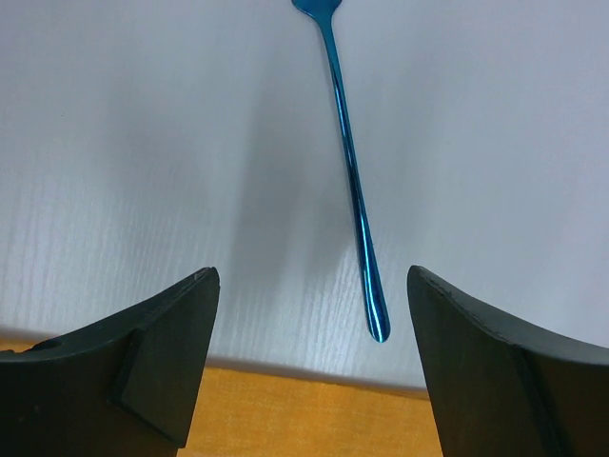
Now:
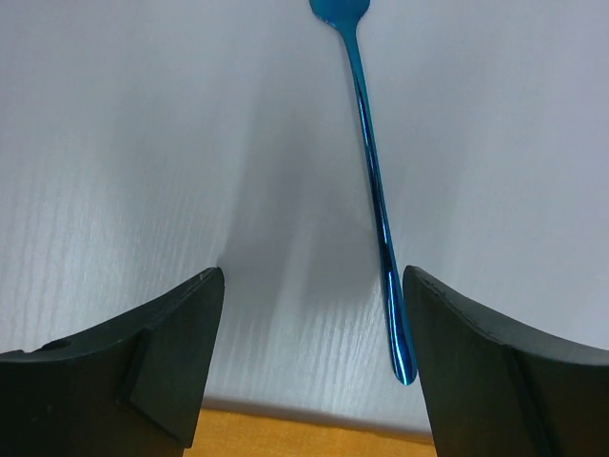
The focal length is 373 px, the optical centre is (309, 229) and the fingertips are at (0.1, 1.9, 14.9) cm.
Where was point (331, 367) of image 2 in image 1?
[313, 328]
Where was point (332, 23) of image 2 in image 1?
[310, 13]
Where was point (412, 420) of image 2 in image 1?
[387, 374]
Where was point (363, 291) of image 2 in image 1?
[340, 259]
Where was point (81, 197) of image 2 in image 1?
[77, 199]
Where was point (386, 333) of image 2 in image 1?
[363, 297]
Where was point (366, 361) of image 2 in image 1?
[345, 321]
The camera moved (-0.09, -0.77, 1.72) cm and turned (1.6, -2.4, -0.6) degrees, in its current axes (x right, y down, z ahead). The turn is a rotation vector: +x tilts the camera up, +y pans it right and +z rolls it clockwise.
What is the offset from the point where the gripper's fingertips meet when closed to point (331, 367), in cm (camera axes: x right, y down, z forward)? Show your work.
In image 1: (313, 328)
Lens distortion: small
With the camera's turn undone = (313, 328) rotated by (-1.6, 2.4, 0.6) degrees = (328, 339)
Shift in y = 339 - 367 = -28 px
Pixels from centre = 339 - 229 = 110 px
Depth = (focal length * move down - pixels from centre * move ahead) / shift = (373 * (-0.77) - 110 * 1.72) / (-28) = (-287.21 - 189.2) / (-28) = -476.41 / (-28) = 17.0 cm
Right of the camera = (x - centre x) * depth / focal length = (331 - 309) * 17.0 / 373 = 1.0 cm
Down from the camera = (y - centre y) * depth / focal length = (367 - 229) * 17.0 / 373 = 6.3 cm
Offset = (right, down, depth) - fingertips = (1.0, 6.3, 17.0) - (0.1, 1.9, 14.9) = (0.9, 4.4, 2.1) cm
Would closing now pinch that exact spot? no
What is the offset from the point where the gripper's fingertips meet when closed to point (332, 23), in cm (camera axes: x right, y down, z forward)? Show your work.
In image 1: (310, 13)
Lens distortion: small
With the camera's turn undone = (310, 13) rotated by (-1.6, 2.4, 0.6) degrees = (328, 27)
Shift in x = 328 - 332 = -4 px, too small to triangulate
Estimated depth ≈ 14.2 cm
Right of the camera = (x - centre x) * depth / focal length = (332 - 309) * 14.2 / 373 = 0.9 cm
Down from the camera = (y - centre y) * depth / focal length = (23 - 229) * 14.2 / 373 = -7.8 cm
Offset = (right, down, depth) - fingertips = (0.9, -7.8, 14.2) - (0.1, 1.9, 14.9) = (0.8, -9.7, -0.7) cm
Would closing now pinch that exact spot? no
